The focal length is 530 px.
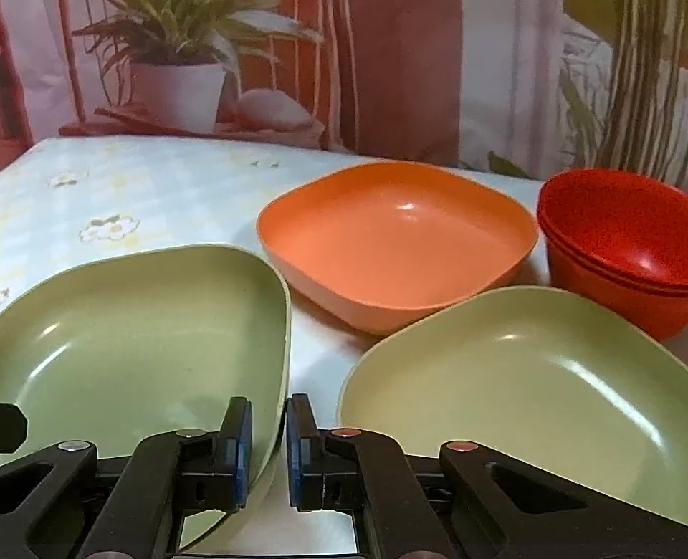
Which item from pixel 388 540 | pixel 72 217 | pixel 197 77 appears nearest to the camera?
pixel 388 540

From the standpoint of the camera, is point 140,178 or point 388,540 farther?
point 140,178

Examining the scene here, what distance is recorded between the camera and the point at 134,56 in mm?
593

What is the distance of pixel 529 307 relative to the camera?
0.268 meters

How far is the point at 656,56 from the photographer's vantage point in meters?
0.401

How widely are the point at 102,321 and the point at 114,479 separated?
0.457 ft

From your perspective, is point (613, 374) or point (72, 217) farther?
point (72, 217)

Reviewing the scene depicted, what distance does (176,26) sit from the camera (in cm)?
54.9

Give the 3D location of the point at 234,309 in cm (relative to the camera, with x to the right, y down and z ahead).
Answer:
(-4.1, 1.1, 20.3)

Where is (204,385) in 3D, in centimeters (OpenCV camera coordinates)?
(-4.8, 3.7, 18.6)

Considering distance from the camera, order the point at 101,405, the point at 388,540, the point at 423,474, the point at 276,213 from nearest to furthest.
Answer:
the point at 388,540, the point at 423,474, the point at 101,405, the point at 276,213

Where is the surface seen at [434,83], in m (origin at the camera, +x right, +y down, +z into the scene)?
(0.090, -0.188, 0.505)

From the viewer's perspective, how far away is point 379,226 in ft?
1.207

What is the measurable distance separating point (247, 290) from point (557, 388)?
153mm

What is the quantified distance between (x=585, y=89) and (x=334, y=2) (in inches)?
9.74

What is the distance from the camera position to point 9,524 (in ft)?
0.185

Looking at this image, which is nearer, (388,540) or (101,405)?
(388,540)

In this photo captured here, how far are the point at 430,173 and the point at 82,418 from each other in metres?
0.278

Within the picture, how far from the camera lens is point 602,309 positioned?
24.4 centimetres

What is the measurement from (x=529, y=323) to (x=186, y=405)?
0.175 meters

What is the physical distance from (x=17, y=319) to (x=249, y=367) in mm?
97

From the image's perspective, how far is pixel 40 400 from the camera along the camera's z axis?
18.3 cm

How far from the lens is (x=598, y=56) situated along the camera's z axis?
425 mm
